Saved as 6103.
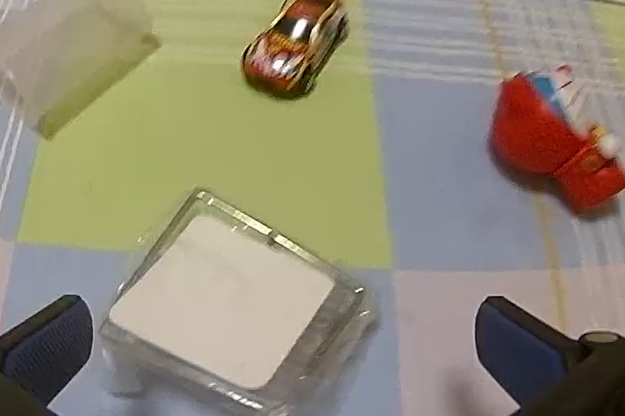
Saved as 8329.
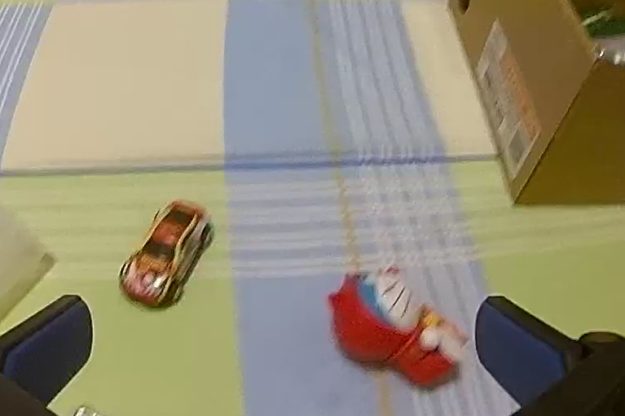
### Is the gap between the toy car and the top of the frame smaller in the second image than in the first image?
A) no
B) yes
A

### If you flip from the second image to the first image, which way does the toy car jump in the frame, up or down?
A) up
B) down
A

